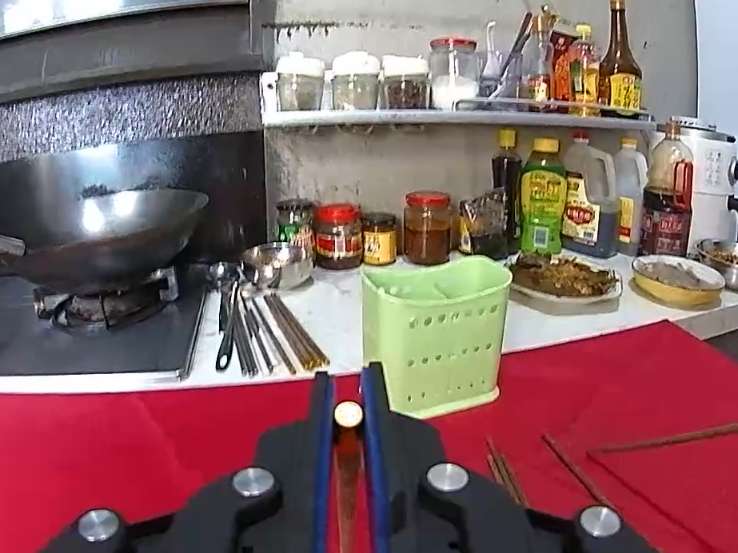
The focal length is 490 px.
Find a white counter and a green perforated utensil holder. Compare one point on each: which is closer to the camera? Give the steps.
White counter: pixel (343, 320), depth: about 71.2 cm
Green perforated utensil holder: pixel (436, 335), depth: about 44.7 cm
Comparison: 44.7 < 71.2
Closer: green perforated utensil holder
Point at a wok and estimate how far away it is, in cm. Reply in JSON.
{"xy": [111, 240], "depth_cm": 55.9}
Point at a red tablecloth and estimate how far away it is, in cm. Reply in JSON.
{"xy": [39, 463], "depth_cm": 38.1}
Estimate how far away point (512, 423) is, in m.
0.451
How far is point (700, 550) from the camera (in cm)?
25.8
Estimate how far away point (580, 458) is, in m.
0.391
